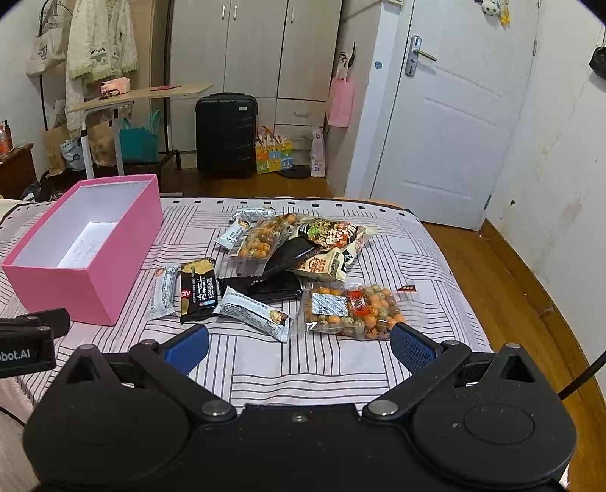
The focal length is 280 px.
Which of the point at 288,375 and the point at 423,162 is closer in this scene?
the point at 288,375

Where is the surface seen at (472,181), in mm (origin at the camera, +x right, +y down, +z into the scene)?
(1036, -490, 1400)

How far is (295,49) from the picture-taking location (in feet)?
4.67

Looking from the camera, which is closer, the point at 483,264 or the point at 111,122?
the point at 111,122

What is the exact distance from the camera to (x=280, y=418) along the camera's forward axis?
0.05m

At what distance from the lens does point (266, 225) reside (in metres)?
0.49

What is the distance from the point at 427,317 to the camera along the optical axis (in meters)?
0.42

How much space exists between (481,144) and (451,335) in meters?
1.42

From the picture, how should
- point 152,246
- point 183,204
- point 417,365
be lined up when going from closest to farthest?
point 417,365 → point 152,246 → point 183,204

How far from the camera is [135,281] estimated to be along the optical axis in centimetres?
42.3

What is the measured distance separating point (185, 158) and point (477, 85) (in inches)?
73.75

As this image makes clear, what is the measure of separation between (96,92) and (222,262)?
64.51 inches

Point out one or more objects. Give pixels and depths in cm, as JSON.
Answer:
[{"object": "wooden floor", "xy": [511, 283], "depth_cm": 125.7}, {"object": "black bar", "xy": [197, 289], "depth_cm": 40.4}, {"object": "open pink box", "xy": [94, 280], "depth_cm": 29.5}, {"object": "white door", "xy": [455, 125], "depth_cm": 120.0}]

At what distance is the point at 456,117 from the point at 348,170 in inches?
26.92

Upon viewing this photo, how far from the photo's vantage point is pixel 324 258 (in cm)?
43.7

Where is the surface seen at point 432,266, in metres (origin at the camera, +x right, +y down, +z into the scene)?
(0.269, 0.006, 0.521)

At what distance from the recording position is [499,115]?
1.12m

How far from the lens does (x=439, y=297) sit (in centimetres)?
45.6
